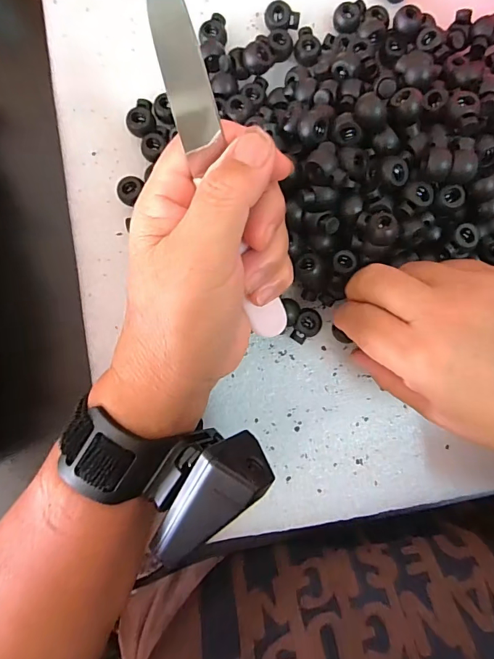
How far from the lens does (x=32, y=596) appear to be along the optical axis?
0.194 meters

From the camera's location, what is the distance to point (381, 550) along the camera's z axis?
0.772 feet

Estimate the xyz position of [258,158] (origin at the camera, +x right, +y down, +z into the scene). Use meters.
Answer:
(0.006, -0.069, 0.156)

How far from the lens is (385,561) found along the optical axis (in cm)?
23.0

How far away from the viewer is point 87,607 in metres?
0.212

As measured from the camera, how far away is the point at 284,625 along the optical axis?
0.707 ft

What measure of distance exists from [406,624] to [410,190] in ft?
0.743

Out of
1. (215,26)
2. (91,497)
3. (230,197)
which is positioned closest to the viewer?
(230,197)

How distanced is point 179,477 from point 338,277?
0.444 feet

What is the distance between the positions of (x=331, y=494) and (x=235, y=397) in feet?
0.275

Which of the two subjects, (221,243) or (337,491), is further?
(337,491)

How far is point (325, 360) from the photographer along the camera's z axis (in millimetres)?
252

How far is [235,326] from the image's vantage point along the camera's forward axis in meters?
0.183

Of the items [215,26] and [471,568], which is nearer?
[471,568]

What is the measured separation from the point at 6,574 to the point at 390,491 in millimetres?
202

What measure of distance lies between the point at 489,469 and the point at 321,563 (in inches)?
4.61

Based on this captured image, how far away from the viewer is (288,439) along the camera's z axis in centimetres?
25.1

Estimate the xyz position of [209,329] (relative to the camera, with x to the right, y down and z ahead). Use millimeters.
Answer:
(-14, -1, 166)

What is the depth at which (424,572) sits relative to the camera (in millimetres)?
221

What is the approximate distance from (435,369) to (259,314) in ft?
0.313

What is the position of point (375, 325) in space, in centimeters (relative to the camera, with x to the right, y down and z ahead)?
(6.5, -0.3, 19.4)

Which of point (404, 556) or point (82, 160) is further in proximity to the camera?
point (82, 160)

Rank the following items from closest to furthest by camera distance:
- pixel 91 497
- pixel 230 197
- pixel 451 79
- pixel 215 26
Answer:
pixel 230 197 → pixel 91 497 → pixel 451 79 → pixel 215 26
